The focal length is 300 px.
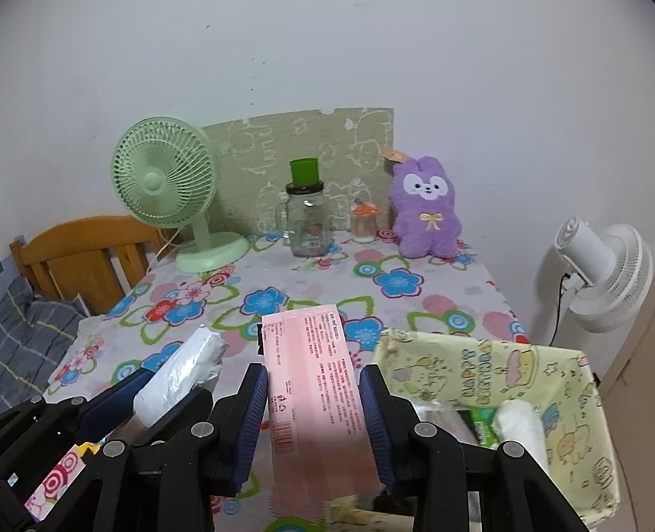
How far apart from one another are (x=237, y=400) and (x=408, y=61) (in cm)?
67.2

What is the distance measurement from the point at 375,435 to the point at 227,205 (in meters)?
0.698

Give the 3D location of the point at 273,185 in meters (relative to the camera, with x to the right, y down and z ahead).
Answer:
(-0.124, -0.188, 0.671)

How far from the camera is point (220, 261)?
0.585 m

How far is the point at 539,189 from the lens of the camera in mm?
599

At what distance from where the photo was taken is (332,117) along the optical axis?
58.8cm

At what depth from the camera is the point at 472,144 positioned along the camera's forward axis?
1.905 feet

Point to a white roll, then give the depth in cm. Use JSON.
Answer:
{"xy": [522, 426], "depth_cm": 17.2}

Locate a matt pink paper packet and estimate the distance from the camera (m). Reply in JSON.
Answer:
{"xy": [316, 392], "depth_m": 0.112}

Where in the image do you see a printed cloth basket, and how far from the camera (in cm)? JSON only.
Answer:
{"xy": [559, 382], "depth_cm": 19.3}

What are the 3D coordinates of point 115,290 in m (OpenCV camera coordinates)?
(-0.700, 0.062, 0.814)

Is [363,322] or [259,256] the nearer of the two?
[363,322]

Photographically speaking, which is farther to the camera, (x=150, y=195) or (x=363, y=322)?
(x=150, y=195)

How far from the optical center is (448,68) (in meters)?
0.505

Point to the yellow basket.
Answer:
[574,402]

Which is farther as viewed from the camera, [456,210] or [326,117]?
[456,210]

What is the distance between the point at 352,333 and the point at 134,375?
29.4 cm

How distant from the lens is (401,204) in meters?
0.564

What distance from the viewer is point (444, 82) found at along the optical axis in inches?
20.58

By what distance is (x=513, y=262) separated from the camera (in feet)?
2.298

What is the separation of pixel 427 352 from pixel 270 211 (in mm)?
556
